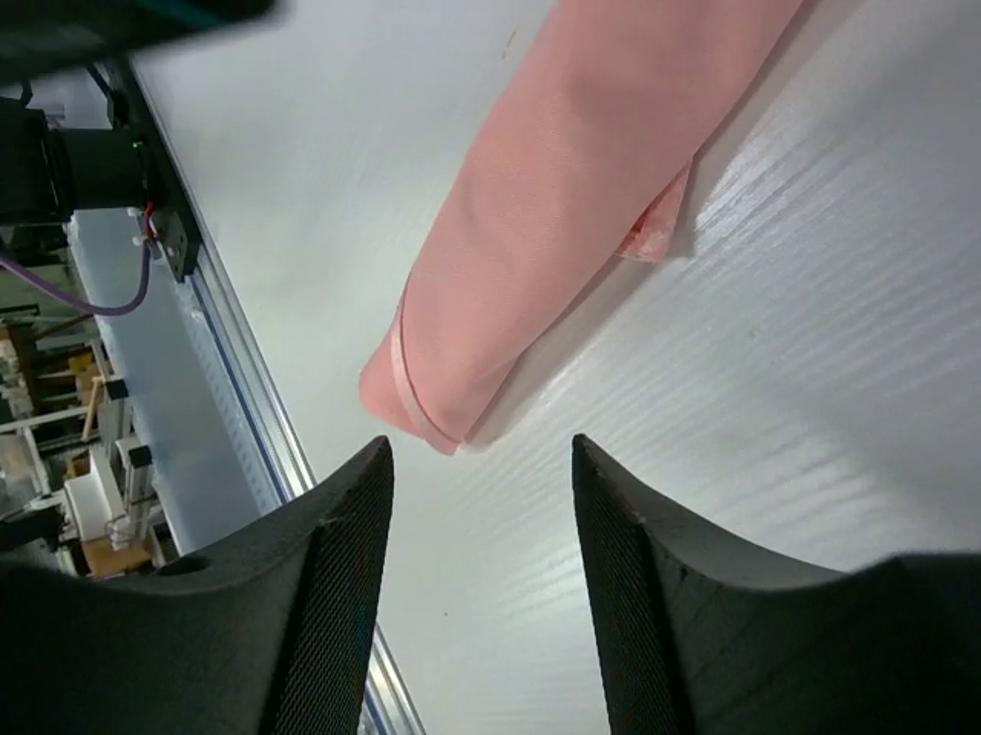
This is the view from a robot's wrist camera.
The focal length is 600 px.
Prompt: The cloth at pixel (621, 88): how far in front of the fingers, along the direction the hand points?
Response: 5.5 centimeters

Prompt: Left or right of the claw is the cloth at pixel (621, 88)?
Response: right

